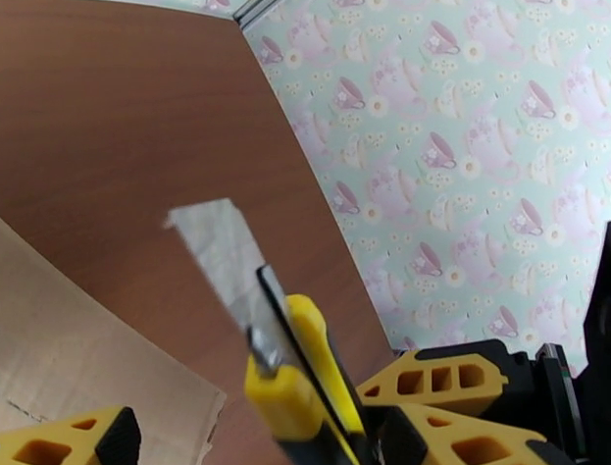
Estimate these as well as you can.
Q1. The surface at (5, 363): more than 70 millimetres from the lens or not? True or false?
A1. true

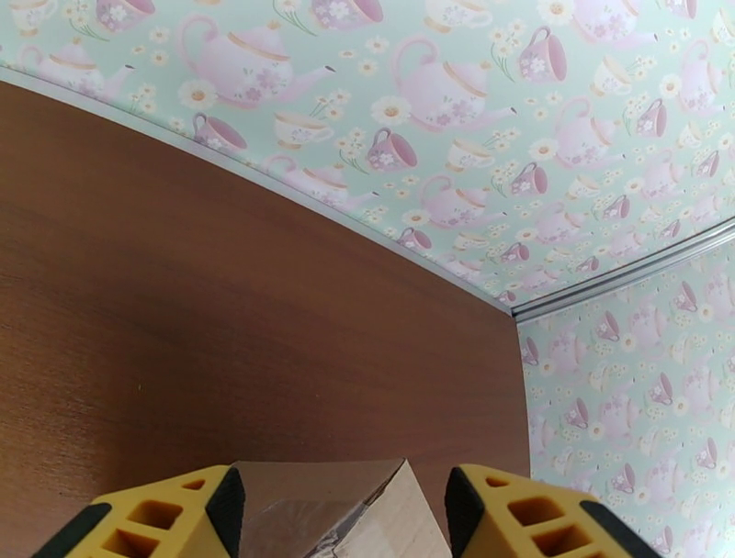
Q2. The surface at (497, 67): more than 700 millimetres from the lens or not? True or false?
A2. false

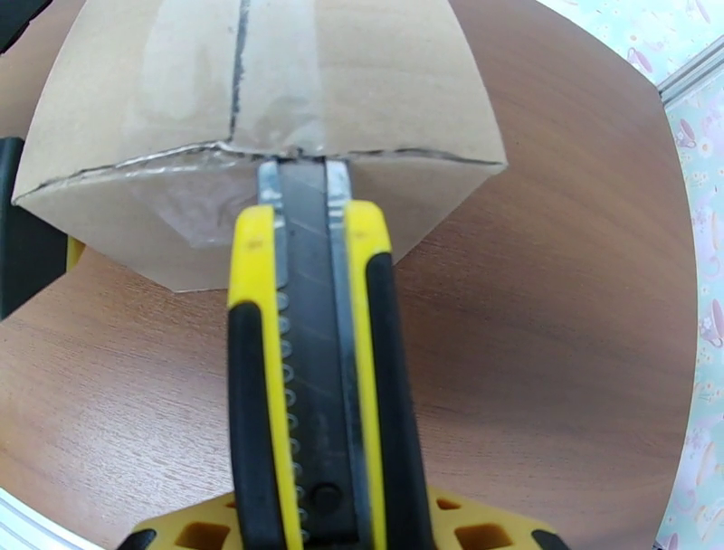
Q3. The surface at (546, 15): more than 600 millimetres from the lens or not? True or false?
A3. false

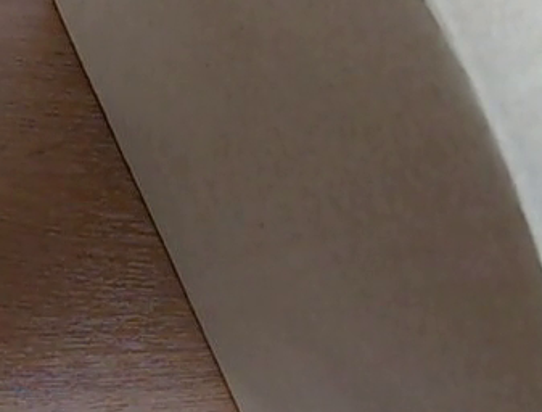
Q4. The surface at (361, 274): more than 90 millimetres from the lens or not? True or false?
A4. true

